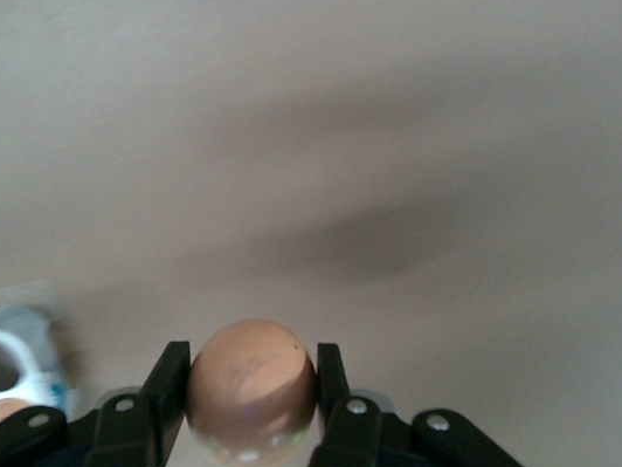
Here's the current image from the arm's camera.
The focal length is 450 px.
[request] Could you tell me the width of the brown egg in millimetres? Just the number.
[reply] 40
